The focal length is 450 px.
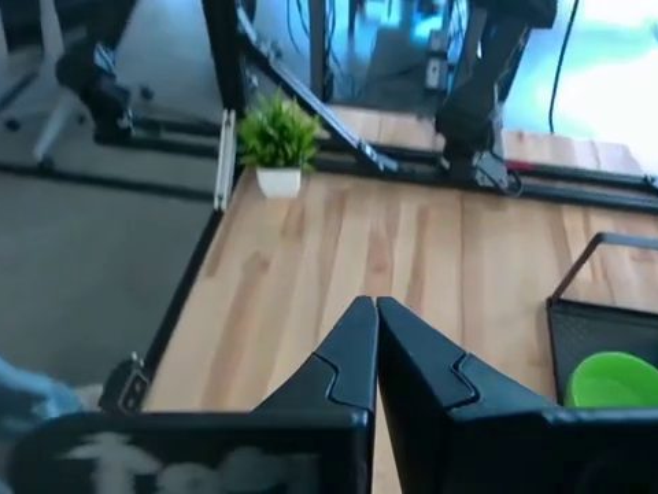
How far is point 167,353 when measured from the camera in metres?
0.570

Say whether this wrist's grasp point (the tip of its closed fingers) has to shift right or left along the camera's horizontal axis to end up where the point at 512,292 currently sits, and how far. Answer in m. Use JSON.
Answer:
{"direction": "right", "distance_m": 0.244}

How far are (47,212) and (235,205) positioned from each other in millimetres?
1524

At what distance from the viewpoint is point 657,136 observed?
2209 mm

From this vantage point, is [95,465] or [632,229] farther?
[632,229]

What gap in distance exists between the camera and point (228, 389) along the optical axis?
0.541 meters

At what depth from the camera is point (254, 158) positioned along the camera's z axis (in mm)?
668

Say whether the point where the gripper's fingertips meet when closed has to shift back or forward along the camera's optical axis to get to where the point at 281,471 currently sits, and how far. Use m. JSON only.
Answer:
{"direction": "back", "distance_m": 0.072}

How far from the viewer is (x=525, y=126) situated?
7.286 feet

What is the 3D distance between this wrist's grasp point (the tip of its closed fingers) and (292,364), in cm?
47.3

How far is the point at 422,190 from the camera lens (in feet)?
2.464

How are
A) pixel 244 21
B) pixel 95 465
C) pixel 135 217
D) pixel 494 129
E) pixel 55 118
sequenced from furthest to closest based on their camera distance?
1. pixel 55 118
2. pixel 135 217
3. pixel 494 129
4. pixel 244 21
5. pixel 95 465

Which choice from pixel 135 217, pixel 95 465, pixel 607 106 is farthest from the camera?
pixel 607 106

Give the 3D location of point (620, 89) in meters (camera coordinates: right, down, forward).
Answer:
(1.666, -0.898, 2.483)

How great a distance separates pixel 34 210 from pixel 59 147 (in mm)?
406

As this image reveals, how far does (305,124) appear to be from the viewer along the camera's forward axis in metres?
0.656

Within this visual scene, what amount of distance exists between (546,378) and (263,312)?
1.212 ft

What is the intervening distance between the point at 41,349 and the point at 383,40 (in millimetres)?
2061

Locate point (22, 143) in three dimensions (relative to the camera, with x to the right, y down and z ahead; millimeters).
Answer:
(-1450, -490, 2142)

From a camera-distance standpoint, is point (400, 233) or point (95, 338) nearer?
point (400, 233)

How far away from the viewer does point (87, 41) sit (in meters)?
0.710

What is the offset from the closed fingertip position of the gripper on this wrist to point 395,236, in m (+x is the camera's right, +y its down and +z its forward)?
(0.089, -0.034, 0.579)

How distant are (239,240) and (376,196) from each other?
0.764 ft

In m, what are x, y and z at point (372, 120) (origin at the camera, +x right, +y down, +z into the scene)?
(0.084, -0.245, 0.862)

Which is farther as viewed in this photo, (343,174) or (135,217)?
(135,217)

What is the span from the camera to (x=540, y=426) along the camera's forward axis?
0.037 meters

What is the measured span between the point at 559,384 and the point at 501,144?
16.62 inches
